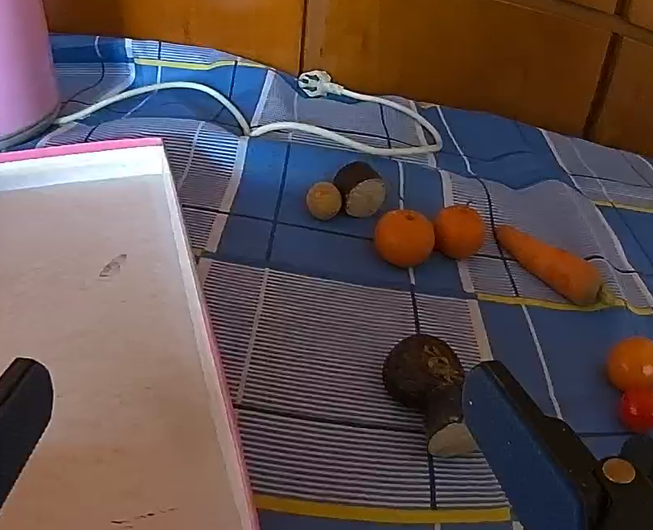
[INFO] the point at <453, 359> observed depth: 24.3 centimeters
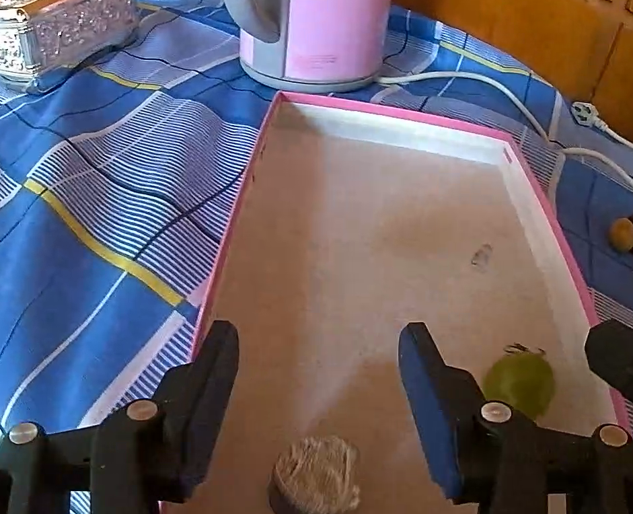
[INFO] the point at <366, 10> observed depth: 30.7 centimeters
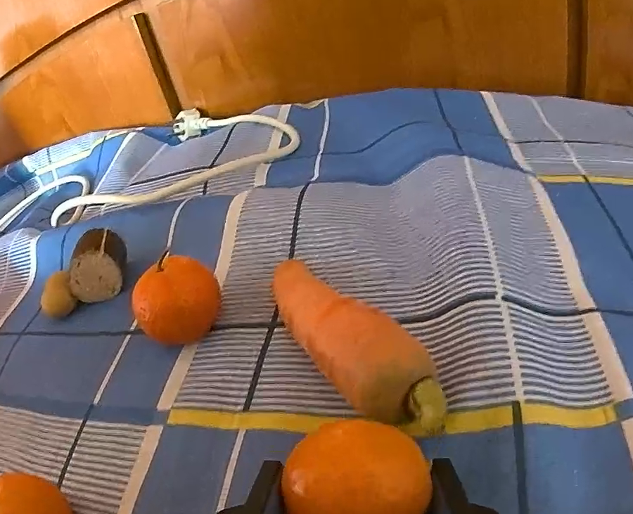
[INFO] the point at <180, 232> observed depth: 24.3 centimeters
